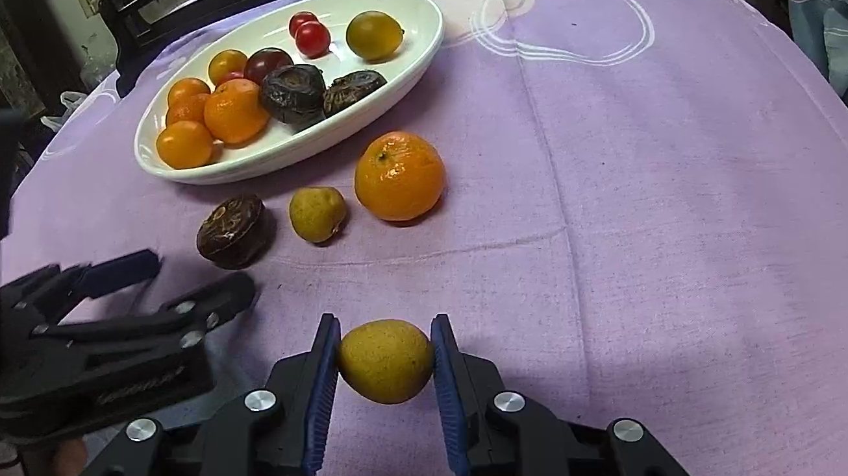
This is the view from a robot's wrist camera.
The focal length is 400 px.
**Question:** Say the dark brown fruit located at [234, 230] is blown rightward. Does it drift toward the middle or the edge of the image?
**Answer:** the middle

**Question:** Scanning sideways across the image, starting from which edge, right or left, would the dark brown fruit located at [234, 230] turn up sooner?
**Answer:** left

